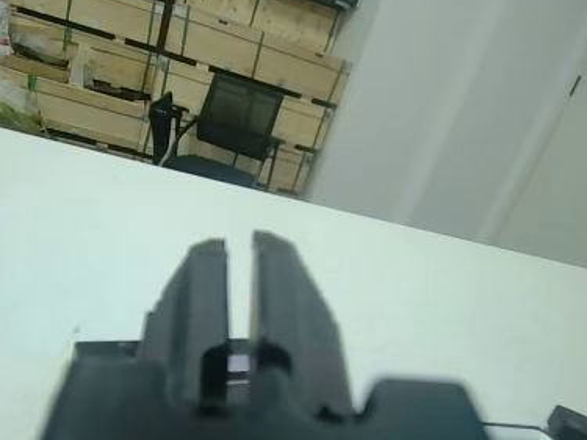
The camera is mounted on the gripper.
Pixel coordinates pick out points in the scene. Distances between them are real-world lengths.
Measured point to point, the spot at (581, 323) and the spot at (121, 235) are 1.8 feet apart.
Measured point to point, the spot at (221, 152) and the spot at (385, 168) are 3.5 feet apart.
Measured point to point, the spot at (352, 182) and the spot at (0, 323) are 9.6 feet apart.
The spot at (121, 235) appears at a camera distance of 1.3 feet.
As far as I can tell, the spot at (315, 169) is 10.2 feet from the camera.
Between the spot at (0, 323) and the spot at (352, 182), the nearer to the camera turns out to be the spot at (0, 323).
Between the spot at (385, 168) and the spot at (581, 323), the more distant from the lens is the spot at (385, 168).
